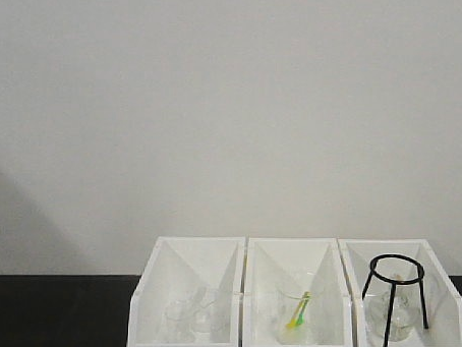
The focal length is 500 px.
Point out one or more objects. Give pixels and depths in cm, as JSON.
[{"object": "glassware in left bin", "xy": [182, 322], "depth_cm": 82.4}, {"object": "yellow green stirrers", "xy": [296, 321], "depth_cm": 81.6}, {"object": "black wire tripod stand", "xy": [421, 267], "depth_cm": 84.6}, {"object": "glass flask in right bin", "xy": [402, 326], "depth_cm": 81.3}, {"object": "beaker in middle bin", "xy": [295, 289], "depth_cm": 89.3}]
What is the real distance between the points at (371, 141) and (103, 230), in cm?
51.8
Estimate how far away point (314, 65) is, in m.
0.816
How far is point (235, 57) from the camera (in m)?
0.810
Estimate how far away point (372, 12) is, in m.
0.784
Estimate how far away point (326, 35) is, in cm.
79.6
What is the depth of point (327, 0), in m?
0.777
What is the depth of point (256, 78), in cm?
82.5
